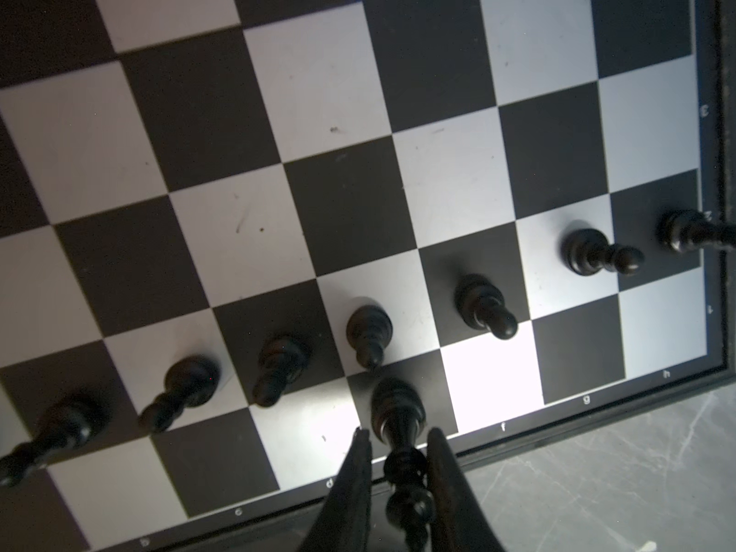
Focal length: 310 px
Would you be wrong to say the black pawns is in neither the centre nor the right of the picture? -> yes
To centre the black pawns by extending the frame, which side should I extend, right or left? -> right
